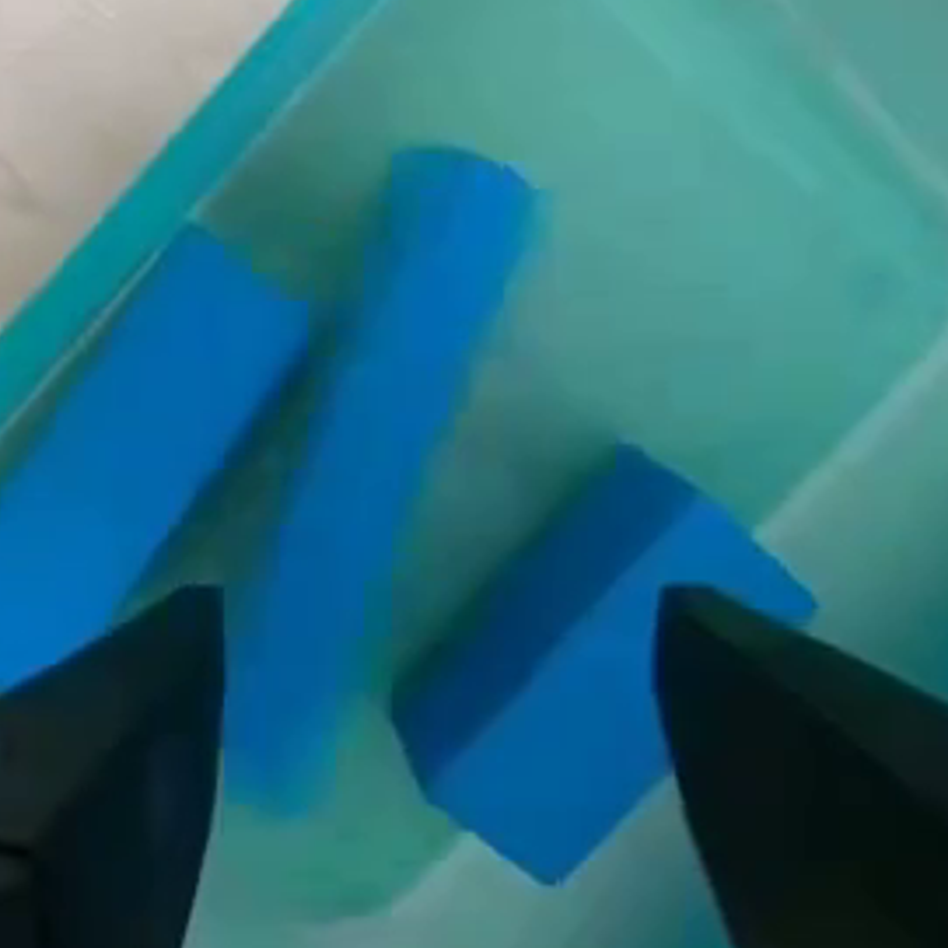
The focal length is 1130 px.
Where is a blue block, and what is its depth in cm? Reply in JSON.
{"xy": [526, 711], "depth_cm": 16.6}
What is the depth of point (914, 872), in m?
0.066
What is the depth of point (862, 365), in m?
0.195
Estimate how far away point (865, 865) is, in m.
0.071
